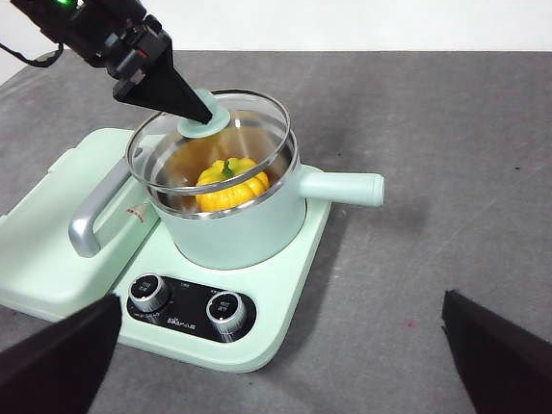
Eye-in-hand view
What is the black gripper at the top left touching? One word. Lid
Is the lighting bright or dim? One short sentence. The scene is brightly and fairly evenly lit.
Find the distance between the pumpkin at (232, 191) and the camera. 0.392 m.
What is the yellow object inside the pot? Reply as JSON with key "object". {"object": "pumpkin"}
